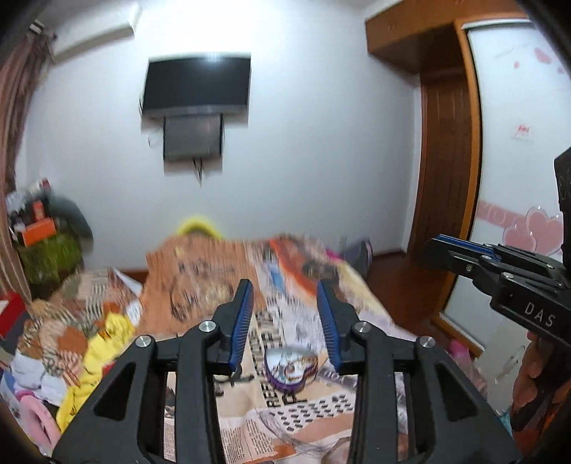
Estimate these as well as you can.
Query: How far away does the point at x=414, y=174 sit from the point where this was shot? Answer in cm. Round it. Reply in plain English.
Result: The point at x=414, y=174 appears at a camera distance of 192 centimeters.
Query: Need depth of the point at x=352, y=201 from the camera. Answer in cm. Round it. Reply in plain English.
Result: The distance from the camera to the point at x=352, y=201 is 182 centimeters.
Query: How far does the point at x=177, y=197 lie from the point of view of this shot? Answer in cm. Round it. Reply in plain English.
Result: Looking through the camera, the point at x=177, y=197 is about 136 centimeters away.
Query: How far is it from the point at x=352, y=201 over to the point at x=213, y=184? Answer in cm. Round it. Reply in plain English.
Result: The point at x=352, y=201 and the point at x=213, y=184 sit about 114 centimeters from each other.
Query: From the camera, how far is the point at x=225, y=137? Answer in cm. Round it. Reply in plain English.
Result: The point at x=225, y=137 sits 134 centimeters from the camera.
